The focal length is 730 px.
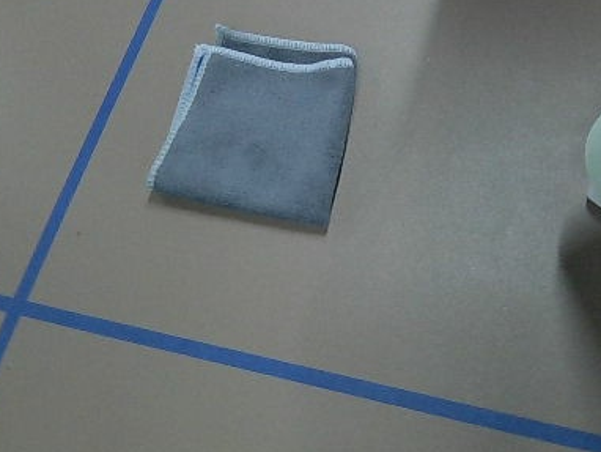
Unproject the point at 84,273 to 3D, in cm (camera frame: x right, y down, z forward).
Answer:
(-14.1, 3.1, 48.0)

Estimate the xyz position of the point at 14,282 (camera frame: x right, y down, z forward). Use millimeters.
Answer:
(-187, 37, 485)

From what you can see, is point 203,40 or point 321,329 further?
point 203,40

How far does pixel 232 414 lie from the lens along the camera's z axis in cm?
42.7

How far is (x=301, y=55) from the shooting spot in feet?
1.677

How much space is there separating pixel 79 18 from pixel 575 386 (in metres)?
0.445

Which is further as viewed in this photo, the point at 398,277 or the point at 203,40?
the point at 203,40

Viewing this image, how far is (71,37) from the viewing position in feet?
1.856

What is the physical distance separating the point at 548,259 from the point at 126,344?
264 millimetres

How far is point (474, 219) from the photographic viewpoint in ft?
1.485

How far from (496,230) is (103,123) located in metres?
0.285

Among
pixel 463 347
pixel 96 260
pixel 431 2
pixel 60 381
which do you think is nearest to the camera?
pixel 463 347

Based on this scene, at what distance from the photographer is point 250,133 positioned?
49.2 cm

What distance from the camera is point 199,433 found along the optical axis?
16.74 inches

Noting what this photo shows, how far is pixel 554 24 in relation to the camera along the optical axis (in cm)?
50.3

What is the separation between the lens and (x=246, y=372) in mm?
436

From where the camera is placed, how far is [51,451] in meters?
0.435

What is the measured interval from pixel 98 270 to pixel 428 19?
288 mm

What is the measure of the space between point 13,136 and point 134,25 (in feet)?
0.400

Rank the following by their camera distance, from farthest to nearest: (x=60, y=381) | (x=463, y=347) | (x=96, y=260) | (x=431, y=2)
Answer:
1. (x=431, y=2)
2. (x=96, y=260)
3. (x=60, y=381)
4. (x=463, y=347)

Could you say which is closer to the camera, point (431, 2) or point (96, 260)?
point (96, 260)

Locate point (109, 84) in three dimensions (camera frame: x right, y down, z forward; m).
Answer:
(-0.140, -0.104, 0.541)

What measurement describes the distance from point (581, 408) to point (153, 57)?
37.8 cm
